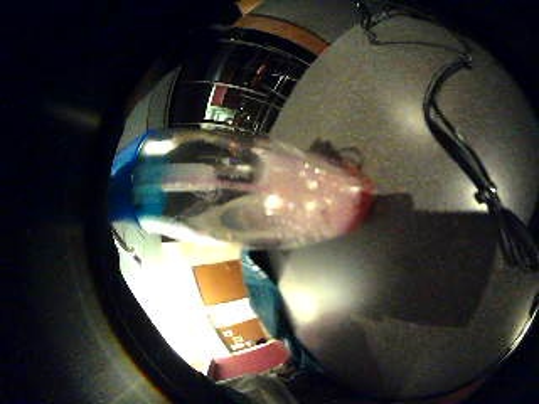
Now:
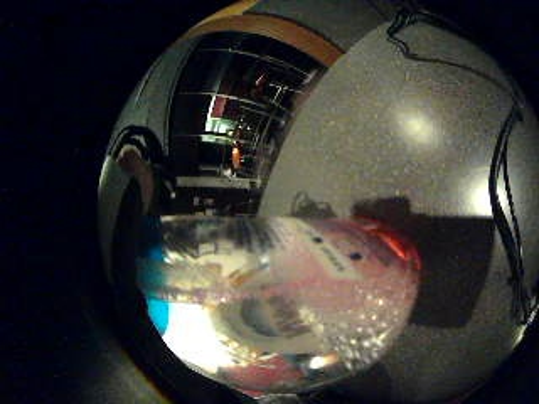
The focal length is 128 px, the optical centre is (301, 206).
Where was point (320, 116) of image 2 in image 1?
[304, 95]
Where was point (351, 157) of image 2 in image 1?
[321, 119]
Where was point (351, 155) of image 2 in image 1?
[321, 118]
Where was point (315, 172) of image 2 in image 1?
[297, 136]
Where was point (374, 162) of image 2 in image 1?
[335, 118]
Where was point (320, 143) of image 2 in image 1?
[302, 114]
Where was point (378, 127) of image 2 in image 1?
[339, 94]
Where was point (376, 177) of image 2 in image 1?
[336, 128]
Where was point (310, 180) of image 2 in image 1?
[293, 143]
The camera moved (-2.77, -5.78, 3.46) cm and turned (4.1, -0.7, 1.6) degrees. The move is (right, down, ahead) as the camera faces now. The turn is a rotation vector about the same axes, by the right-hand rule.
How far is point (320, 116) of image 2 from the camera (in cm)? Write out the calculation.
In image 1: (304, 95)
Lens distortion: too large to triangulate
Depth ≈ 16.7 cm
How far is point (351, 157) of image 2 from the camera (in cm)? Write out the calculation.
In image 1: (321, 119)
Lens distortion: too large to triangulate
Depth ≈ 12.6 cm
